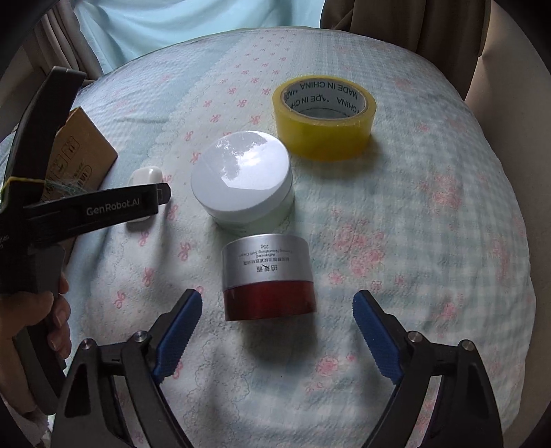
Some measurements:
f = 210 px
Operator: To tow the earbud case seen at (146, 176) toward the nearer side edge of the picture, do you pull it left?
Robot: yes
Operator: If I poke the left side of the white lid, as seen in the image, does it move closer to the yellow tape roll?
Robot: yes
Operator: Cropping steadily from the right border, which object starts losing pixels first: the yellow tape roll or the white lid?
Robot: the yellow tape roll
